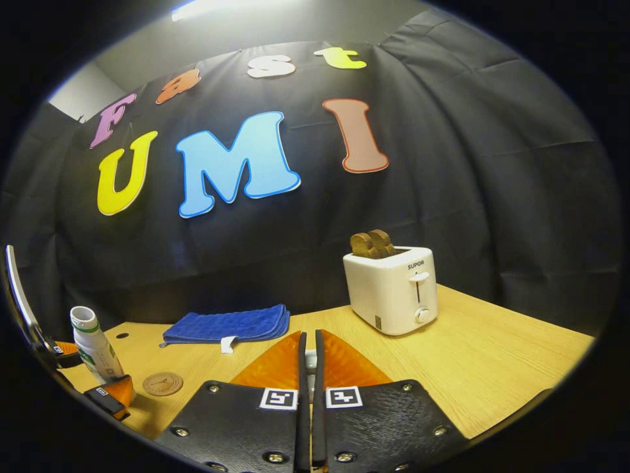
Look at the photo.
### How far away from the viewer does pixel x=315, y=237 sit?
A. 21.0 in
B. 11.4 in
A

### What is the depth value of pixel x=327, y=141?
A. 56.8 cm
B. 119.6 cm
A

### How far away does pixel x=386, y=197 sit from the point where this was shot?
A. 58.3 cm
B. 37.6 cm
A

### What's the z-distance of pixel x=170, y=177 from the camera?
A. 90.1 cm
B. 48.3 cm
B

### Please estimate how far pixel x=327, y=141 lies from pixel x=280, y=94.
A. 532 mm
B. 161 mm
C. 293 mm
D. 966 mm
C

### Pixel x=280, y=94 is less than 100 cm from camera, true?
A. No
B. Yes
B

